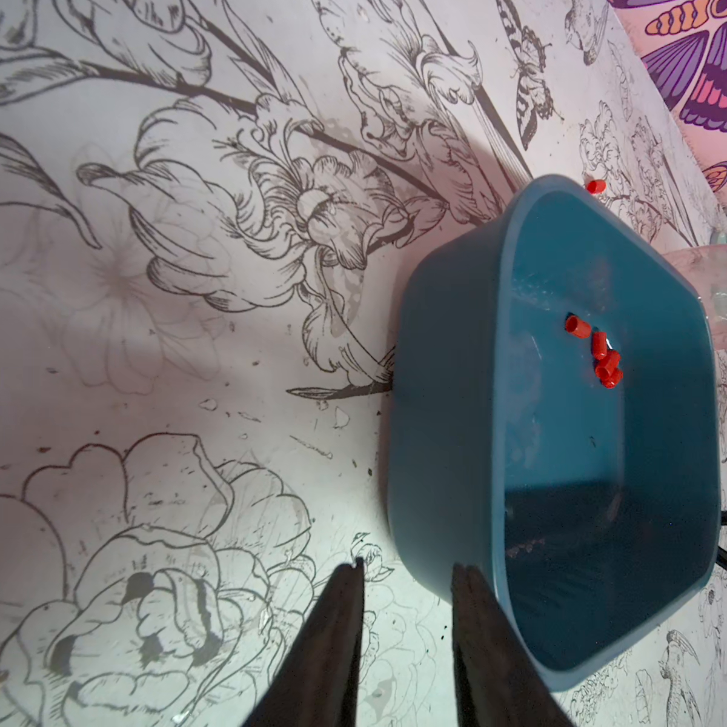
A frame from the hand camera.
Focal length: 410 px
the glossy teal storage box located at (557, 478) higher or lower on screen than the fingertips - higher
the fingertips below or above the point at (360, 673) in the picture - above
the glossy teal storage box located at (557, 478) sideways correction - 8.9 cm to the right
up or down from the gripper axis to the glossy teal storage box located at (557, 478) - down
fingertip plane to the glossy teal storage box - 12.6 cm
